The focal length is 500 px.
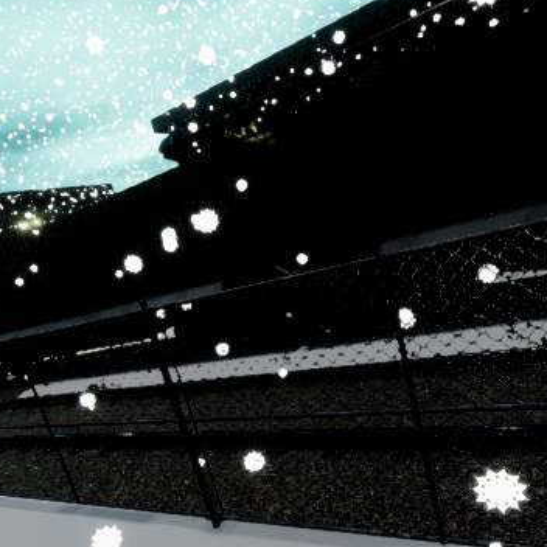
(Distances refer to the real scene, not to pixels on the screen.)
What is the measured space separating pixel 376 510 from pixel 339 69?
2394 centimetres

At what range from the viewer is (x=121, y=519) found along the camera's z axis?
4.92 meters

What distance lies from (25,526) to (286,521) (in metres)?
3.40

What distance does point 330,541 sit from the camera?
3.72m

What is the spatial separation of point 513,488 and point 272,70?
27.8 metres

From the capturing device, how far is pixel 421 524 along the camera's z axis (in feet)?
11.9

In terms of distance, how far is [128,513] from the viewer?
5035 millimetres

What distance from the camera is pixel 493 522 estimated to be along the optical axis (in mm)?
3141

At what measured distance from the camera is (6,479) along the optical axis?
690 cm

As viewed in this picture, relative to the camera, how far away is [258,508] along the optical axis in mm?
4398

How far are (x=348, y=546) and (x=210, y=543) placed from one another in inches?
52.2

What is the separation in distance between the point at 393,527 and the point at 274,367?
5.60 m

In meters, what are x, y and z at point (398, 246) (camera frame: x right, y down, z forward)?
(2.00, -0.35, 8.40)

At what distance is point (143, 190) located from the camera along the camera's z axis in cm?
1096

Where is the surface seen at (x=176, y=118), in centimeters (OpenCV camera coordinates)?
(-575, -856, 3064)

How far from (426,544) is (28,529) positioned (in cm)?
449

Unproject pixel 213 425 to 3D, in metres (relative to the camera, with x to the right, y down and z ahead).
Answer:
(-0.86, 2.19, 6.78)

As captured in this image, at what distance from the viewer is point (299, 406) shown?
21.8 feet
